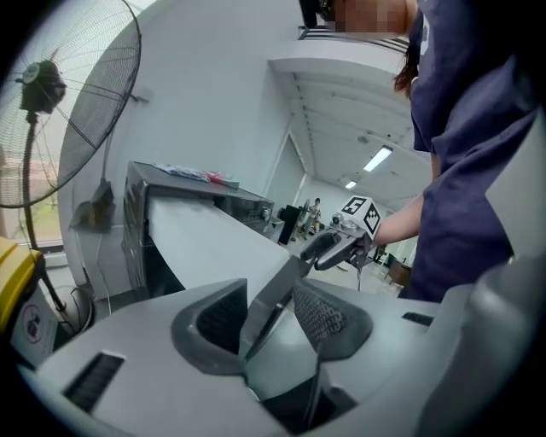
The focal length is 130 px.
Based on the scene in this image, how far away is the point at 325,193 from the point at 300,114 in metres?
3.395

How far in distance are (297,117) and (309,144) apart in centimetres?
145.4

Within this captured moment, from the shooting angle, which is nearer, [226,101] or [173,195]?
[173,195]

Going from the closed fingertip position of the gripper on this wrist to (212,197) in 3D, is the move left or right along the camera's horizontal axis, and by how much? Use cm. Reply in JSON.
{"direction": "left", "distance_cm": 17.8}

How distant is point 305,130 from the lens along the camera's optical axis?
9.540 ft

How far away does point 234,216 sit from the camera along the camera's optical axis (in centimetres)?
43.7

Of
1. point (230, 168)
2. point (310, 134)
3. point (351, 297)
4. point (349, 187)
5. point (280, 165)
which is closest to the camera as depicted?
point (351, 297)

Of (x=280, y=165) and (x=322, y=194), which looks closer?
(x=280, y=165)

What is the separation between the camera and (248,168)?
5.591 ft

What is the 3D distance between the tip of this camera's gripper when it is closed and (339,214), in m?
0.246

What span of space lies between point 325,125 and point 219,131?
102.26 inches

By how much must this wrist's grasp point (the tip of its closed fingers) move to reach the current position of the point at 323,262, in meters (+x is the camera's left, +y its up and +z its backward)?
(-0.094, -0.040, -0.120)

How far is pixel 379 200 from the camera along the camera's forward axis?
4456 mm

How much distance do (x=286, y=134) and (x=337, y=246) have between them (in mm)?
2570

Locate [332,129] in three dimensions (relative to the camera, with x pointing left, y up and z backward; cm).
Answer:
(-143.5, 199.7, -251.4)

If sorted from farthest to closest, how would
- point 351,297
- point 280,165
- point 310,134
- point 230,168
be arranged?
point 310,134, point 280,165, point 230,168, point 351,297

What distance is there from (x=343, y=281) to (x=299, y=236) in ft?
8.233

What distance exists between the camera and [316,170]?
17.701 ft

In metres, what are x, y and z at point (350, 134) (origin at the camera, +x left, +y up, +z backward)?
(-1.798, 1.821, -2.364)

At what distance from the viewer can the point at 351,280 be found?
268.7 cm

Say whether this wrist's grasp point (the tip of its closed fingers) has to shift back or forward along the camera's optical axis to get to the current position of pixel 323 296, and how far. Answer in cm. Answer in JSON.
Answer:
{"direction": "back", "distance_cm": 3.3}

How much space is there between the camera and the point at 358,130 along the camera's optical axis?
2080mm

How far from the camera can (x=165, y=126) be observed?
0.628 metres

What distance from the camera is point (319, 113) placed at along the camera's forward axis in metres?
2.204

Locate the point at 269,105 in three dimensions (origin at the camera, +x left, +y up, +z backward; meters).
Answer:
(0.024, 1.523, -1.473)

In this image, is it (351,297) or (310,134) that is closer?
(351,297)

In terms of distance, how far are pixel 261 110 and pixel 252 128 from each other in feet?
0.986
